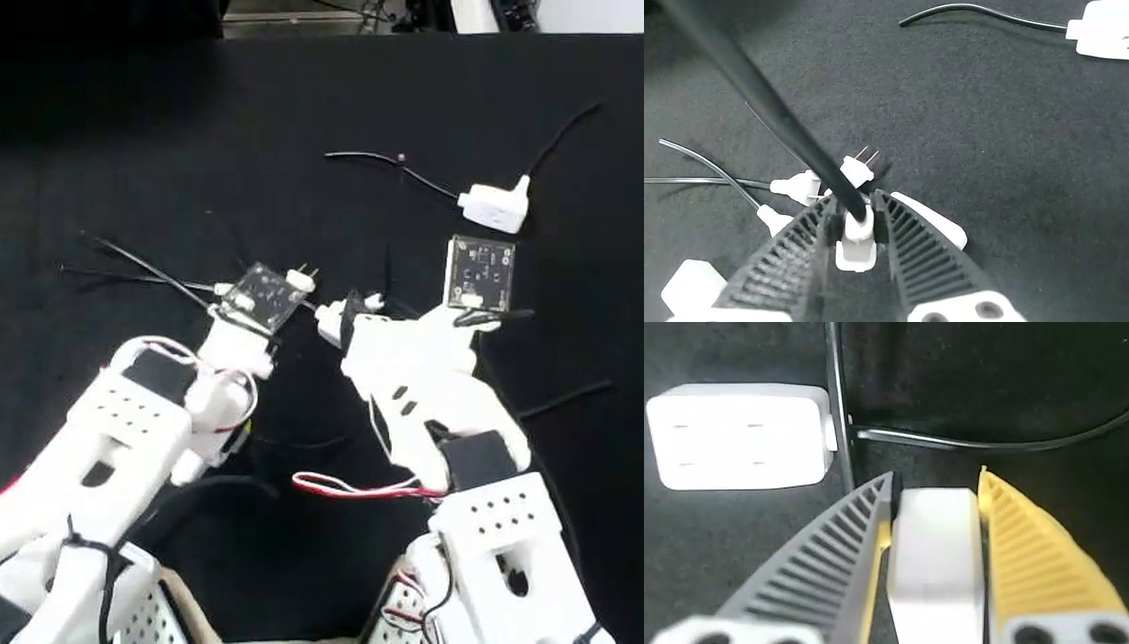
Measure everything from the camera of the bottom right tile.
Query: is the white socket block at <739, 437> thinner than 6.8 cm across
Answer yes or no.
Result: Yes.
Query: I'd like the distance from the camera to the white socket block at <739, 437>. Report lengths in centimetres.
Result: The white socket block at <739, 437> sits about 13.5 cm away.
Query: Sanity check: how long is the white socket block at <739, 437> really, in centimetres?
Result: Somewhere around 5.3 cm.
